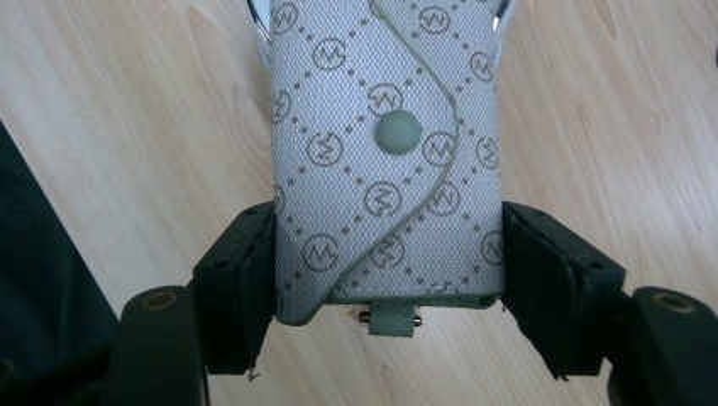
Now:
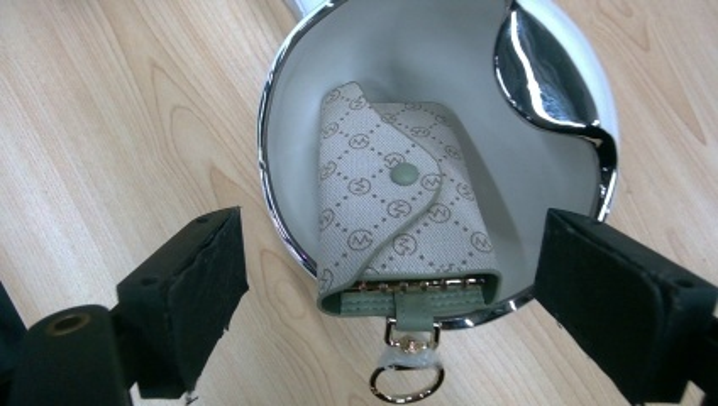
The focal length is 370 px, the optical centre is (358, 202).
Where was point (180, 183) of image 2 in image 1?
[160, 19]
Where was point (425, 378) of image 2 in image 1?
hidden
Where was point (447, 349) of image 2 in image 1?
hidden
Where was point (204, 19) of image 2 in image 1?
out of view
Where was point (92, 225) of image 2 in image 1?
[74, 49]
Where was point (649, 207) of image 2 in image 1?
[566, 85]
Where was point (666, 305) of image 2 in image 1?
on the gripper
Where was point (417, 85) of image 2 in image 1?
out of view
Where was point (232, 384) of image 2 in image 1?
[205, 201]
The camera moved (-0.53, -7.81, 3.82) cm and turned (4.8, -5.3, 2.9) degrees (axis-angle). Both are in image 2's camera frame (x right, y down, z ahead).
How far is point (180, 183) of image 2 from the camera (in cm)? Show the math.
In image 1: (160, 19)
Lens distortion: small
Corrected for the turn = (160, 19) rotated by (-4.8, 5.3, -2.9) degrees = (201, 71)
Disparity in y = 71 - 183 = -112 px
Pixels from centre = 71 - 202 = -131 px
Depth = (focal length * move down - pixels from centre * move ahead) / disparity = (370 * (-7.81) - (-131) * 3.82) / (-112) = (-2889.7 - (-500.42)) / (-112) = -2389.28 / (-112) = 21.3 cm
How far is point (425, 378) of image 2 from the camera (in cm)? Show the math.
In image 1: hidden, so can't triangulate
Estimated depth ≈ 21.3 cm
